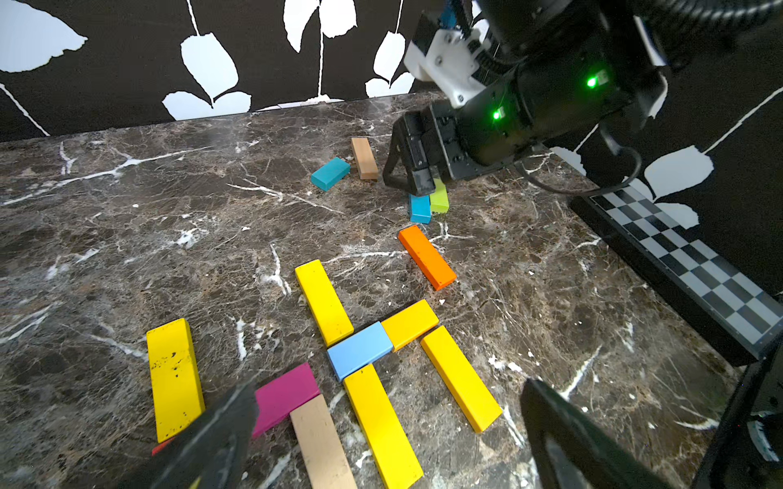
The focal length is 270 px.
Operator: Check the distance from my fingertips to the light-blue block near 368,343. Roughly is fine.
Robot: 187mm
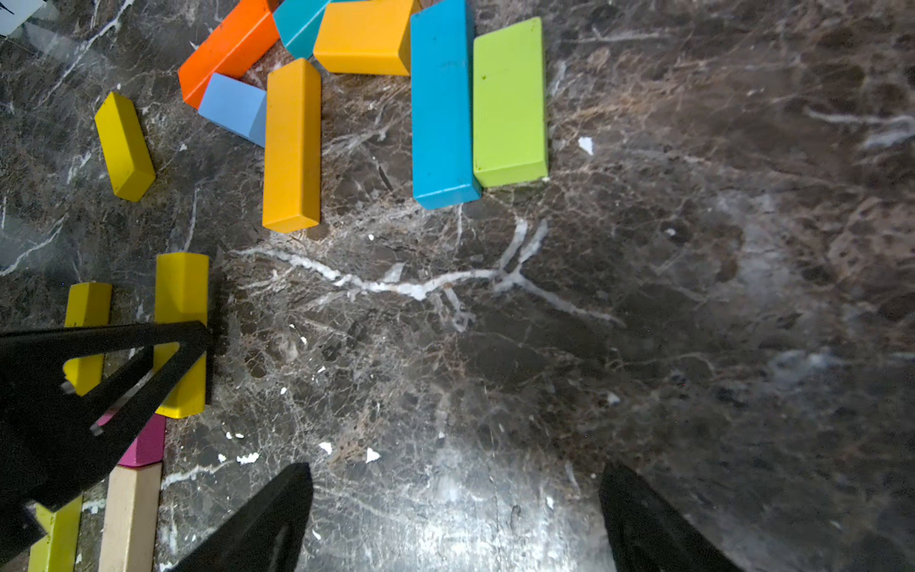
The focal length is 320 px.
Operator: Check the distance from my fingertips to the green block near 510,80. Roughly is fine.
Robot: 143mm
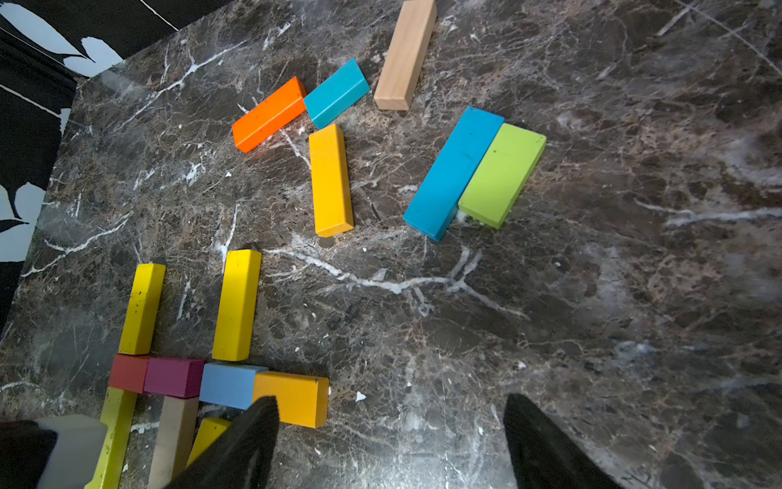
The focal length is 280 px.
Operator: Check the distance from my fingertips to the blue block near 430,212. Roughly is fine.
Robot: 128mm
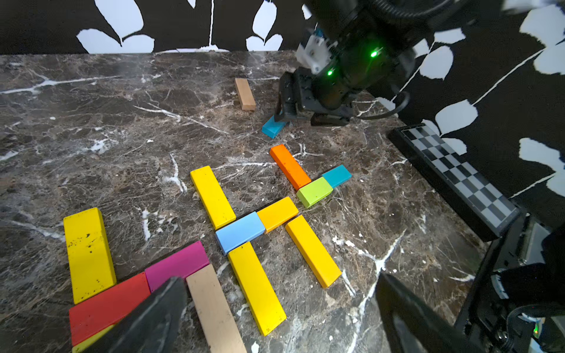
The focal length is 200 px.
Operator: Check the distance from my fingertips to the red block near 109,306. Roughly is fine.
Robot: 194mm
